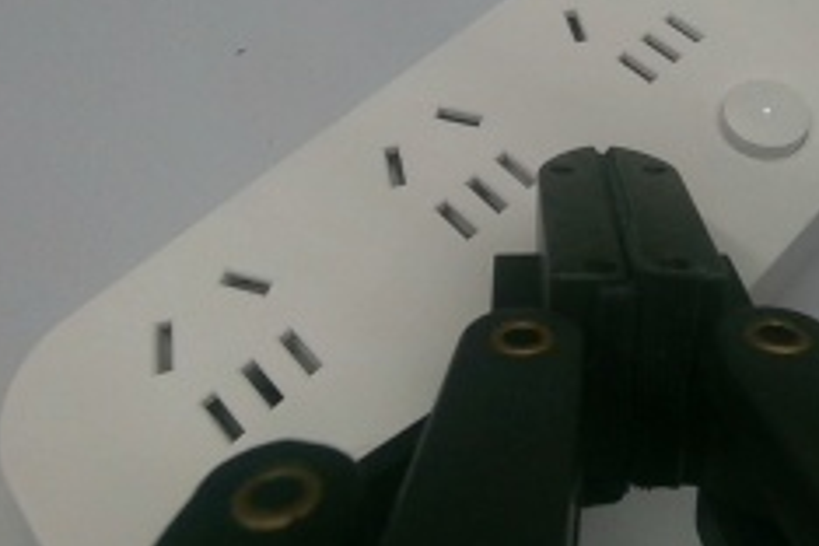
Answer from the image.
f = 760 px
Prompt: The power strip would fall on which page of a book spread, right or left, if the image is printed as-is?
Response: right

Prompt: Facing the same way as the lens, would the power strip be off to your right or left?
Response: right

